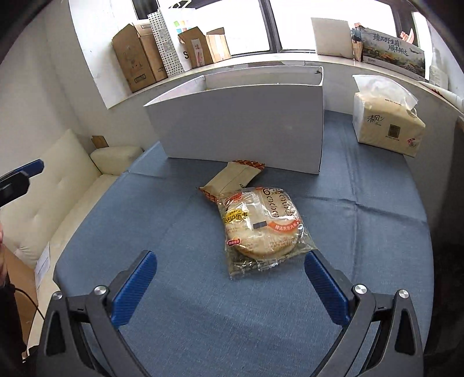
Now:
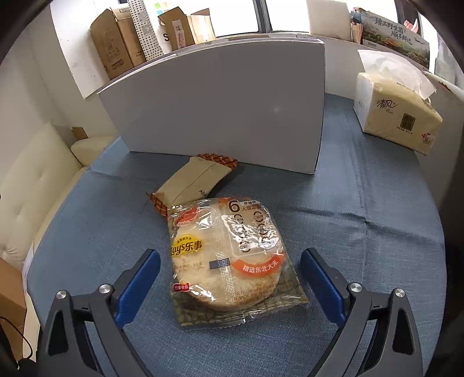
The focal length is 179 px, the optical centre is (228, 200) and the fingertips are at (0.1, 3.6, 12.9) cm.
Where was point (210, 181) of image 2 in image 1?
[247, 178]
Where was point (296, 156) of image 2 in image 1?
[305, 161]
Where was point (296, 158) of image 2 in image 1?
[305, 162]
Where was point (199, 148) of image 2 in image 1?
[228, 156]
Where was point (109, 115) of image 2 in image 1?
[152, 126]
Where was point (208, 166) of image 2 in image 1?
[243, 168]
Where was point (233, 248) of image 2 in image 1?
[268, 215]
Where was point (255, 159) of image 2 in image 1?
[275, 163]
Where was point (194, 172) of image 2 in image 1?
[233, 172]
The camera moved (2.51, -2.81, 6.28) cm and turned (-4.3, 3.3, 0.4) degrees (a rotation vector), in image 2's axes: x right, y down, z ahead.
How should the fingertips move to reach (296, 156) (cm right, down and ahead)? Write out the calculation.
Same point in image 1: (305, 161)
Lens distortion: too large to triangulate
Estimated depth ≈ 14.8 cm
Right of the camera ≈ 6.1 cm
Down from the camera ≈ -4.0 cm
From the fingertips = (right, down, depth) - fingertips = (6.1, -4.0, 14.8) - (0.1, 3.6, 12.9) = (6.0, -7.6, 1.9) cm
If I closed now, would that point be between the fingertips? no
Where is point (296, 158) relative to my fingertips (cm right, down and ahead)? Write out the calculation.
Same point in image 1: (305, 162)
Lens distortion: too large to triangulate
Estimated depth ≈ 15.0 cm
Right of the camera ≈ 6.1 cm
Down from the camera ≈ -3.9 cm
From the fingertips = (right, down, depth) - fingertips = (6.1, -3.9, 15.0) - (0.1, 3.6, 12.9) = (6.0, -7.5, 2.1) cm
If I closed now, would that point be between the fingertips? no
